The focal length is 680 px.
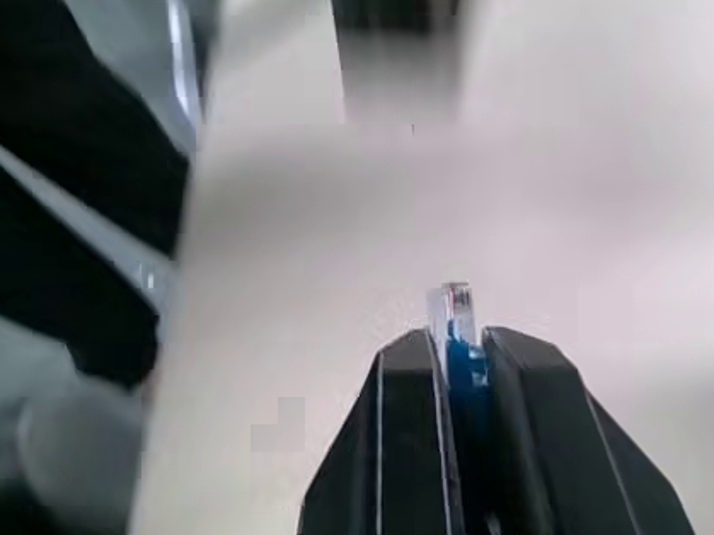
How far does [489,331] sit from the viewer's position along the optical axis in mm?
88

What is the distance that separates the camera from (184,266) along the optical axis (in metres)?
0.301

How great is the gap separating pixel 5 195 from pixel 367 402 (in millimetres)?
959

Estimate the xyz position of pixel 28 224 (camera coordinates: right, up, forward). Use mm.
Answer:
(-434, 56, 925)

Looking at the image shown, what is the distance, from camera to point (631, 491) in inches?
2.37

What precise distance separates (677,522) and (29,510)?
37.7cm

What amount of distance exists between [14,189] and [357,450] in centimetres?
97.2

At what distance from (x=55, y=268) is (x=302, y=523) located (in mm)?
971

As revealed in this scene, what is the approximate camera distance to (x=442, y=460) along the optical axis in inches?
2.51

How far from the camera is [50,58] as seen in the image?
2.928 feet

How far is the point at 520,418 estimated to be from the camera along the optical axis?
6.8cm

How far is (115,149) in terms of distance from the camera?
36.99 inches

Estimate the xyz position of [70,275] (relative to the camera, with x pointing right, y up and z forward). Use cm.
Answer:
(-39.4, -1.2, 95.9)

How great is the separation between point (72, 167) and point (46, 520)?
662 mm

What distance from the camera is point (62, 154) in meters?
0.922

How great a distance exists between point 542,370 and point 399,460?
2.1 cm

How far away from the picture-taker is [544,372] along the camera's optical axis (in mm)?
74

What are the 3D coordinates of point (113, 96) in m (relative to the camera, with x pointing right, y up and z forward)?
(-0.325, 0.228, 0.941)
